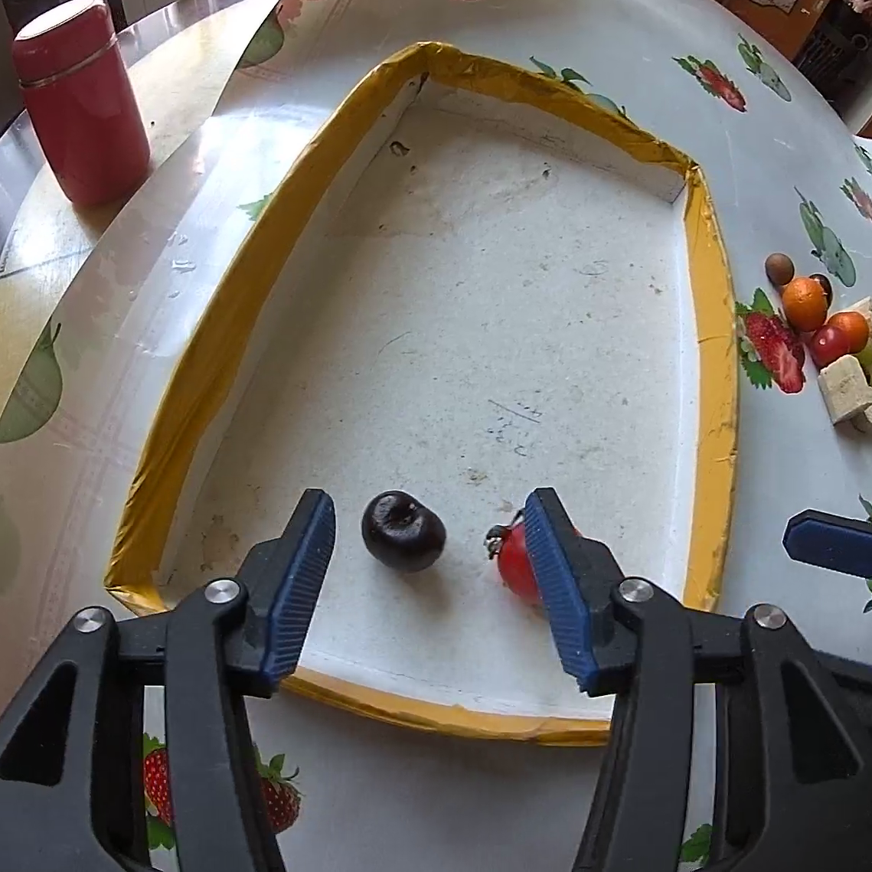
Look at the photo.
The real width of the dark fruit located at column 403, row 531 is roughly 2.8 cm.
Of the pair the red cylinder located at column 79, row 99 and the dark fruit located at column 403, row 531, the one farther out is the red cylinder.
